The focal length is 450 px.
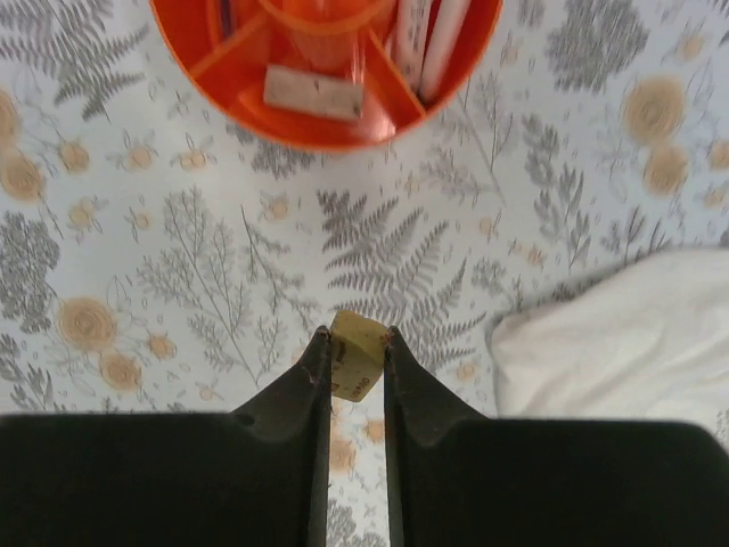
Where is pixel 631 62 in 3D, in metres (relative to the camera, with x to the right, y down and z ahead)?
(0.168, -0.136, 0.279)

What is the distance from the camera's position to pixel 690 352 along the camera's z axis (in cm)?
29.8

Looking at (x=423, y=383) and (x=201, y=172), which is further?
(x=201, y=172)

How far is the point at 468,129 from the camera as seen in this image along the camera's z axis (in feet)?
0.944

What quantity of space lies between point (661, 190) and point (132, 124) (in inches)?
13.83

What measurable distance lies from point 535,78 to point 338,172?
138 mm

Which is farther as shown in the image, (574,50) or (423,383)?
(574,50)

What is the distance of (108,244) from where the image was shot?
303mm

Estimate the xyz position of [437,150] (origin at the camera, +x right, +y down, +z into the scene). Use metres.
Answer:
(0.047, -0.083, 0.291)

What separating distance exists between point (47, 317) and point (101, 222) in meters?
0.083

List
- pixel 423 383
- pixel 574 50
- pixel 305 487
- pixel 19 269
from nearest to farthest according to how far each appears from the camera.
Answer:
pixel 305 487 → pixel 423 383 → pixel 574 50 → pixel 19 269

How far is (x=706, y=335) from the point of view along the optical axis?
29.7 centimetres

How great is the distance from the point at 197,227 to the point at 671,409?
0.358 meters

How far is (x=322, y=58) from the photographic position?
21.8 cm

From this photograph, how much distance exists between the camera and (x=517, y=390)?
31.2cm

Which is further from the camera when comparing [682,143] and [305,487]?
[682,143]

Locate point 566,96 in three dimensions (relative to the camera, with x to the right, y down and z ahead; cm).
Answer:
(12.9, -11.6, 28.3)

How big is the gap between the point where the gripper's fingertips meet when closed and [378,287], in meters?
0.165

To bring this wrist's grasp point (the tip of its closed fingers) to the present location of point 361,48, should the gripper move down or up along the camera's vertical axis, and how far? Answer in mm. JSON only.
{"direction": "up", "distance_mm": 124}

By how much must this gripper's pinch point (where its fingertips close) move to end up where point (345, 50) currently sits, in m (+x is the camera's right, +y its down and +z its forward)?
(-0.007, -0.122, 0.052)

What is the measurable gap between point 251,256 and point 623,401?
0.271 m

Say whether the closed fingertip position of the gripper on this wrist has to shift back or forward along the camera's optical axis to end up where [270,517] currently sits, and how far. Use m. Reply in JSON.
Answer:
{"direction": "back", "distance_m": 0.093}

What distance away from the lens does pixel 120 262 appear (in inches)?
12.05

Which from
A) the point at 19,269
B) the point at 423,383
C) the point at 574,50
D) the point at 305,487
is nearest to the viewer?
the point at 305,487

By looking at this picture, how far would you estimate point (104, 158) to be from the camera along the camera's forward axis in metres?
0.289

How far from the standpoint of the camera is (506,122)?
0.942 ft

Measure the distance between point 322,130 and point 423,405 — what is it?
0.210 m
